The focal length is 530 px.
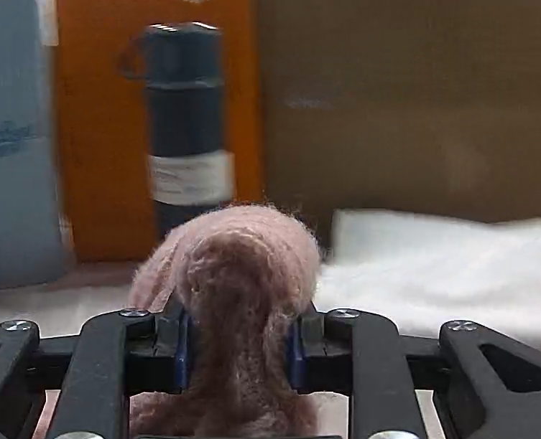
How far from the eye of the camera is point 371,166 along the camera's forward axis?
510 mm

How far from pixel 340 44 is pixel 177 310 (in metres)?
0.428

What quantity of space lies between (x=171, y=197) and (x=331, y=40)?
0.209 meters

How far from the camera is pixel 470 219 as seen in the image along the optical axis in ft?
1.722

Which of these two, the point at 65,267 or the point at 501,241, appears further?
the point at 65,267

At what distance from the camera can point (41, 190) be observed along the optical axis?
1.434 feet

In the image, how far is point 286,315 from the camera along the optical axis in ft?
0.333

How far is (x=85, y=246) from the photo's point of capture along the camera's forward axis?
19.70 inches

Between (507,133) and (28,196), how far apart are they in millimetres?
461

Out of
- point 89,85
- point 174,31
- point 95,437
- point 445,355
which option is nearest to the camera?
point 95,437

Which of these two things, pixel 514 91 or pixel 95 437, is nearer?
pixel 95 437

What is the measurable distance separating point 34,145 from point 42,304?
0.136m

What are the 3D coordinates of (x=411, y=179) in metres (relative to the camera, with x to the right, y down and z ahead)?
(0.138, -0.037, 0.514)

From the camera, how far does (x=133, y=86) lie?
1.511 ft

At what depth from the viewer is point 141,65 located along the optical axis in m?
0.450

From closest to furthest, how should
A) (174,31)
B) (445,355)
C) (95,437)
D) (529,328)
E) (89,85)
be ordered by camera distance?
(95,437)
(445,355)
(529,328)
(174,31)
(89,85)

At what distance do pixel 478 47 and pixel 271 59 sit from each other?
0.675 ft

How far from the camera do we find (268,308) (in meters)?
0.103

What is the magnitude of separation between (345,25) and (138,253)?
293mm

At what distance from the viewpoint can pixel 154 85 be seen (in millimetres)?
401

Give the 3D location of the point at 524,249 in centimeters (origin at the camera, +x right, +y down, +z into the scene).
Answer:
(18.8, 2.6, 36.6)

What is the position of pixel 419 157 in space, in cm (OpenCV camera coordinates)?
(14.5, -5.8, 50.8)
